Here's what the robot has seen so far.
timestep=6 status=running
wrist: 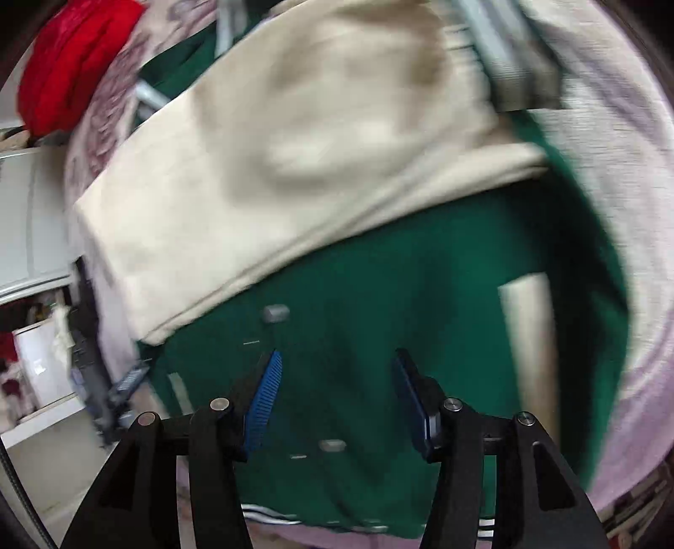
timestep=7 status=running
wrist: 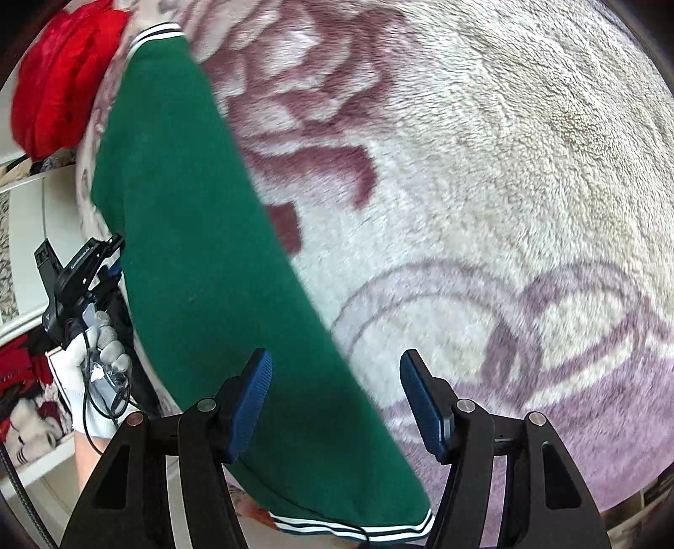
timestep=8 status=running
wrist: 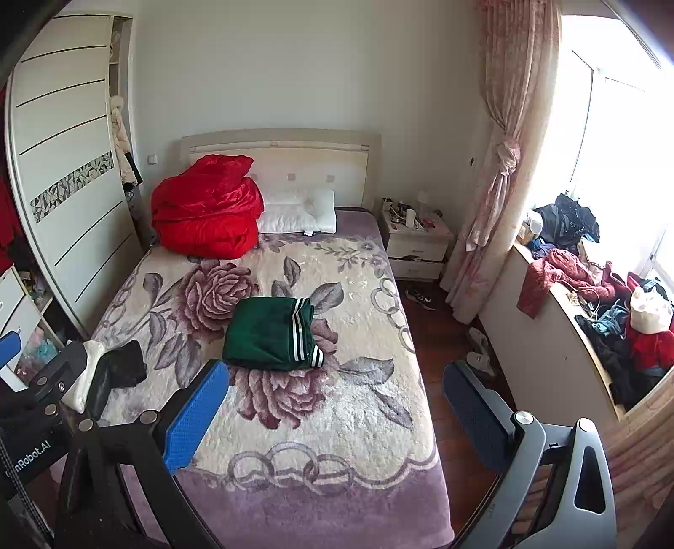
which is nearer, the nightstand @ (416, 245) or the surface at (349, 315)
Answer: The surface at (349, 315)
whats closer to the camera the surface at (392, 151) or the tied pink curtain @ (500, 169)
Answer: The tied pink curtain @ (500, 169)
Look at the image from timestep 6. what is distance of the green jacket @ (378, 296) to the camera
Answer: 0.174 meters
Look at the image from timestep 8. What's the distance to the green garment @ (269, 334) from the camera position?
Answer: 0.950 meters
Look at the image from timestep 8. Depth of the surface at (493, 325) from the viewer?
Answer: 1.565 meters
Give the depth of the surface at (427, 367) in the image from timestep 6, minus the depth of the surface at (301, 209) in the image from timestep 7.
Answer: -0.051 meters
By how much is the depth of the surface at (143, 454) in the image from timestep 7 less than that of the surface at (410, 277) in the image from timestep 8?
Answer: 2.031 meters
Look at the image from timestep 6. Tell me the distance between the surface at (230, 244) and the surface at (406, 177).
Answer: 0.142 meters
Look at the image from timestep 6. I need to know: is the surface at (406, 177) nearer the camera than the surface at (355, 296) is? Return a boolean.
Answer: True
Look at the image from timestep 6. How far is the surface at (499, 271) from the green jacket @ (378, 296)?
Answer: 0.087 meters
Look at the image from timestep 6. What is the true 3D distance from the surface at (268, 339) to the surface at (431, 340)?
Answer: 0.127 meters
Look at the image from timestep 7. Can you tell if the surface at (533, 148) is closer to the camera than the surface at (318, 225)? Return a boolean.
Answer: True
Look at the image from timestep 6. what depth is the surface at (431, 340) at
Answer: 0.167 meters
